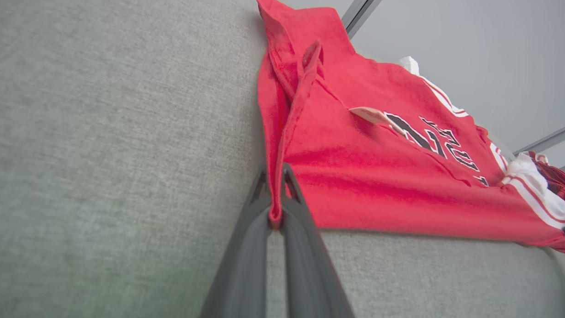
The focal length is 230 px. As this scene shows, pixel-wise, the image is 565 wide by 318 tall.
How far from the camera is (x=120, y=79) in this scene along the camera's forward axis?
116 mm

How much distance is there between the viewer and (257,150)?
13.3 cm

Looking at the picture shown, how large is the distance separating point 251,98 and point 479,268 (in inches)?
8.92

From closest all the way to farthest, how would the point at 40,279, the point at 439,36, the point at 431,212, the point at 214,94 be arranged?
the point at 40,279
the point at 214,94
the point at 431,212
the point at 439,36

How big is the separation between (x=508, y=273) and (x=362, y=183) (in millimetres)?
186

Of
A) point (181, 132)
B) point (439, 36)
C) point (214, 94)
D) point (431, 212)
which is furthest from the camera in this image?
point (439, 36)

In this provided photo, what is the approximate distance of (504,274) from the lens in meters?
0.196

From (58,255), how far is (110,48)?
0.361ft

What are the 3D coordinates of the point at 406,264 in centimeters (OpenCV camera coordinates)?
(8.0, 6.7, 14.4)

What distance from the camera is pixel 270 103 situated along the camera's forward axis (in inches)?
5.87

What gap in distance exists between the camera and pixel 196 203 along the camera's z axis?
4.05 inches

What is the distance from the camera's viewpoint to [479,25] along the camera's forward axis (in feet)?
2.034

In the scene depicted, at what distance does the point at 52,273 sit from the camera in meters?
0.072

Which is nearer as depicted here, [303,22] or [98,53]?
[98,53]

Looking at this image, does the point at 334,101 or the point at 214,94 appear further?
the point at 334,101

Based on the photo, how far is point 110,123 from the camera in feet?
0.336

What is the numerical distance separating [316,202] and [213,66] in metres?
0.113

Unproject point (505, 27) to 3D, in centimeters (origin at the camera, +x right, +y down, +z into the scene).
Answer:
(65.6, -38.7, 62.0)

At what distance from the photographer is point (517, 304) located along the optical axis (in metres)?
0.187

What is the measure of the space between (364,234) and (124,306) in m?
0.124

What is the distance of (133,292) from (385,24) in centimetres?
78.2

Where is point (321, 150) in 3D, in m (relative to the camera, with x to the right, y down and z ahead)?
(0.025, -0.006, 0.144)

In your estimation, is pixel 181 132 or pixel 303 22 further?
pixel 303 22
